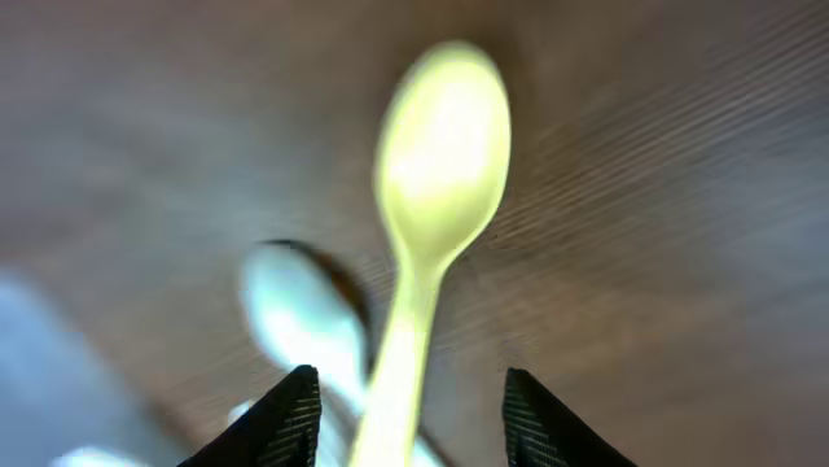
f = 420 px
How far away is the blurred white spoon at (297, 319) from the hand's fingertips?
About 6.5 centimeters.
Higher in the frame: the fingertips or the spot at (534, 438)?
The fingertips.
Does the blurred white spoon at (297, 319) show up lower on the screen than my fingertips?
No.
